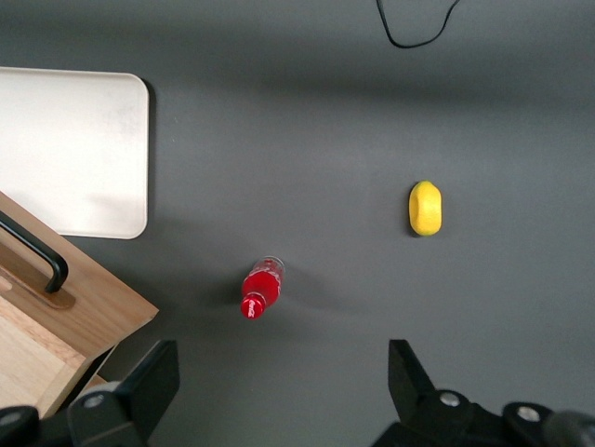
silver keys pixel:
no silver keys in this image
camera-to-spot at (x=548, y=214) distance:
59.1 cm
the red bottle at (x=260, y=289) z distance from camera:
46.0 cm
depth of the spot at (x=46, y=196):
60.4 cm
